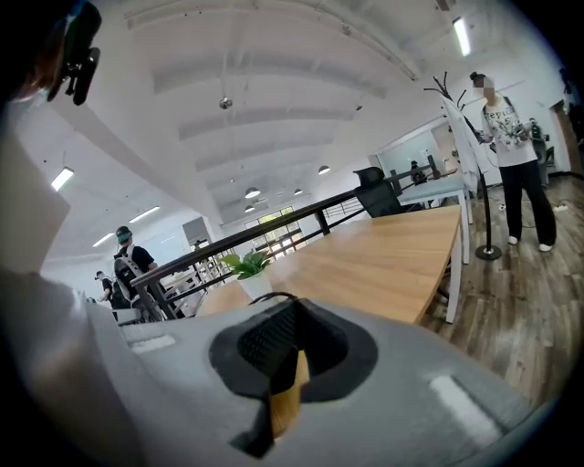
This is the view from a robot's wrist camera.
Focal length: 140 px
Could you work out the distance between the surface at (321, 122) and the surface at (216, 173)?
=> About 407 centimetres, straight-line.
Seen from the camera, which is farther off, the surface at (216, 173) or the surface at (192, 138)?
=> Farther: the surface at (216, 173)
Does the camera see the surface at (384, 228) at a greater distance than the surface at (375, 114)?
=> no
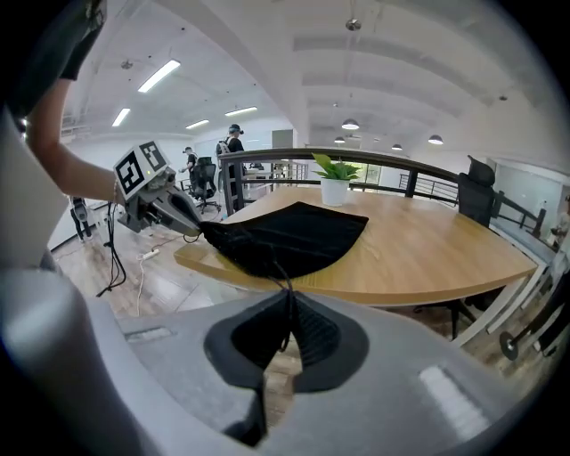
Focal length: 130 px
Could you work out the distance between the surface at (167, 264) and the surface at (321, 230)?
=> About 186 centimetres, straight-line.
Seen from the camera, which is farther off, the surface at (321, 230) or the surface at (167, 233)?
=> Farther: the surface at (167, 233)
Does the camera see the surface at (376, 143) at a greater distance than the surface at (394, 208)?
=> yes
